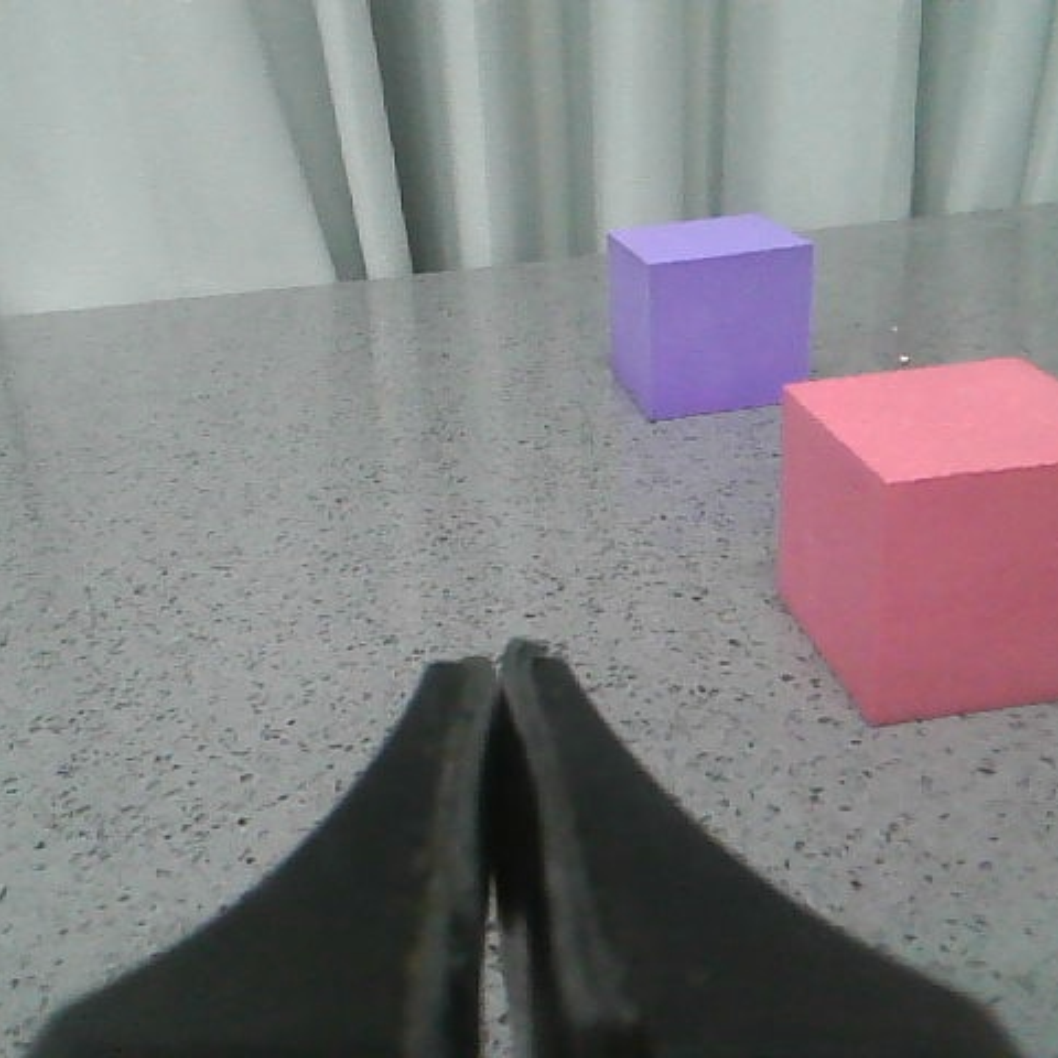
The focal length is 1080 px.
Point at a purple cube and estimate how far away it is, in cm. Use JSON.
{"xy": [710, 314], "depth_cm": 38.7}
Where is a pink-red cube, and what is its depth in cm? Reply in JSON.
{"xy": [968, 532], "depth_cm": 21.7}
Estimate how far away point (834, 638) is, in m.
0.251
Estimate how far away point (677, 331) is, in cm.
38.8
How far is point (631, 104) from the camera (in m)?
0.622
